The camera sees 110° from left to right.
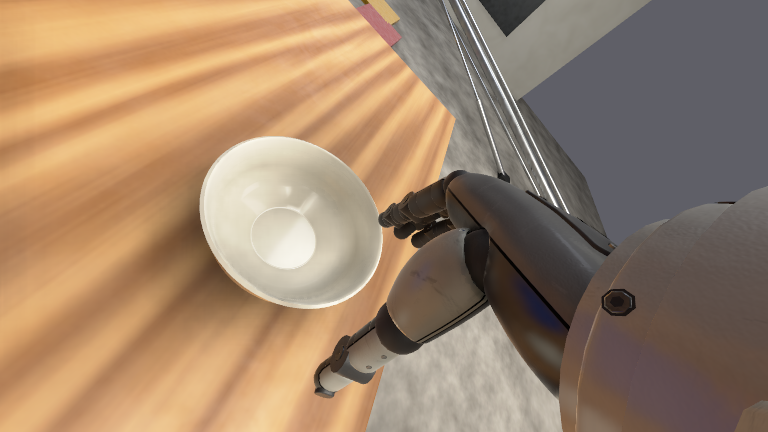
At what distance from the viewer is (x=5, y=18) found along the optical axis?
0.182 m

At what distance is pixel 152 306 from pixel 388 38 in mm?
2773

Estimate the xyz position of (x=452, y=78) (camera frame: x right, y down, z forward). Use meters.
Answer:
(0.812, -1.629, 3.212)

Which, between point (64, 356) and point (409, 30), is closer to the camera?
point (64, 356)

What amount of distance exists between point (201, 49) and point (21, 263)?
9.00 inches

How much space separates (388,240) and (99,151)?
0.250 m

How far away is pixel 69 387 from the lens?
13.5 cm

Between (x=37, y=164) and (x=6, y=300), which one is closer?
(x=6, y=300)

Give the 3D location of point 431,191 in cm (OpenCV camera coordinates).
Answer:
(2.2, -1.2, 12.8)

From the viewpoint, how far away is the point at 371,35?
0.529 meters

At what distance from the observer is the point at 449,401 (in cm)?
120.4

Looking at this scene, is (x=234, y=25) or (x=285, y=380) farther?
(x=234, y=25)

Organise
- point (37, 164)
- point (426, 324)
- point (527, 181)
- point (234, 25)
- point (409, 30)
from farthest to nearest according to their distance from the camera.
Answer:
1. point (527, 181)
2. point (409, 30)
3. point (234, 25)
4. point (37, 164)
5. point (426, 324)

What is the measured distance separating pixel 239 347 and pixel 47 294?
10.2 cm

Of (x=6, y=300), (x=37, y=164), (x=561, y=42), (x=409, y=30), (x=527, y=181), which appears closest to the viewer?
(x=6, y=300)

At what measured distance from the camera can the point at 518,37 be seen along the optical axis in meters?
4.441

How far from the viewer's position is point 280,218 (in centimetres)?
23.7

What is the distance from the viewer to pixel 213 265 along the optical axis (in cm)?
19.6

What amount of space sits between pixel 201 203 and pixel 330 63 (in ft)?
1.074

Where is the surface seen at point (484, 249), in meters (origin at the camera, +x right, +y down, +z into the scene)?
(0.027, 0.009, 0.073)

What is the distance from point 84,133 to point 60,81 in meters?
0.043

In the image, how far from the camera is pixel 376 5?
256.1 cm

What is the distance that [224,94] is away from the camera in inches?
10.37
